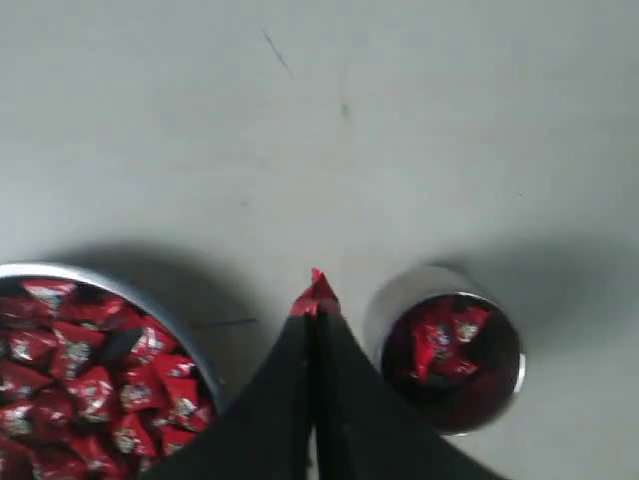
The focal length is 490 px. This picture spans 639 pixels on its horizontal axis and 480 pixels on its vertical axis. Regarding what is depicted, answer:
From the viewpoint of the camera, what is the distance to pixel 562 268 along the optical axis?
0.969ft

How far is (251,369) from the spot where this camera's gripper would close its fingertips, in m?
0.196

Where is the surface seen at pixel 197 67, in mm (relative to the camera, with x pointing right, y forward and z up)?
(-73, 299, 92)

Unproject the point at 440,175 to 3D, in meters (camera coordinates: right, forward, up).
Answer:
(0.074, 0.295, 0.026)

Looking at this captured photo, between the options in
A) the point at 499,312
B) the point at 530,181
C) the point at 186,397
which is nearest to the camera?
the point at 499,312

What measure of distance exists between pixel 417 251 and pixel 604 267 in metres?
0.110

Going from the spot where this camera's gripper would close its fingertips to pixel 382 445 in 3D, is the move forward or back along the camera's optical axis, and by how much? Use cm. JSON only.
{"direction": "back", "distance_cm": 5.3}

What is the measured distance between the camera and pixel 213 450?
0.064m

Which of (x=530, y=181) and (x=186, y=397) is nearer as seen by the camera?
(x=186, y=397)

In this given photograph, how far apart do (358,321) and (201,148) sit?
142 millimetres

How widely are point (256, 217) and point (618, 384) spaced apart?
0.787ft

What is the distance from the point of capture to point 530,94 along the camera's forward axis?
29.3 cm

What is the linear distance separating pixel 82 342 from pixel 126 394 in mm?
39

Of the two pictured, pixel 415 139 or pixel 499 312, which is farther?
pixel 415 139

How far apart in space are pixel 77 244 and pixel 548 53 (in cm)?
30.4

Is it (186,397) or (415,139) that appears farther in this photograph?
(415,139)

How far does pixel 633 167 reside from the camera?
29.2 cm

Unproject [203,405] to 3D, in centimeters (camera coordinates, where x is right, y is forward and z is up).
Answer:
(-6.2, 27.0, -10.1)

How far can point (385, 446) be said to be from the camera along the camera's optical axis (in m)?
0.067

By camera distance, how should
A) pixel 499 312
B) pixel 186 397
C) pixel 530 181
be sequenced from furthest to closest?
pixel 530 181
pixel 186 397
pixel 499 312

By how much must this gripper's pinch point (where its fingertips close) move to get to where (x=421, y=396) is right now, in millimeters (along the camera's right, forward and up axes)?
(50, 114, -52)

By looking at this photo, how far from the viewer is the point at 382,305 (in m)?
0.255

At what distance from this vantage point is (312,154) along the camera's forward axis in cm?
29.7

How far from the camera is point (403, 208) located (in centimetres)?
29.6

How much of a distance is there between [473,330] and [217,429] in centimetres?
19.0

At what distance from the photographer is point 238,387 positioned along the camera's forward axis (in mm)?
303

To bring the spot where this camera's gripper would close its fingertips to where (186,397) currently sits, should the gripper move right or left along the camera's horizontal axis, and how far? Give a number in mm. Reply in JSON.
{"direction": "left", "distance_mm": 71}
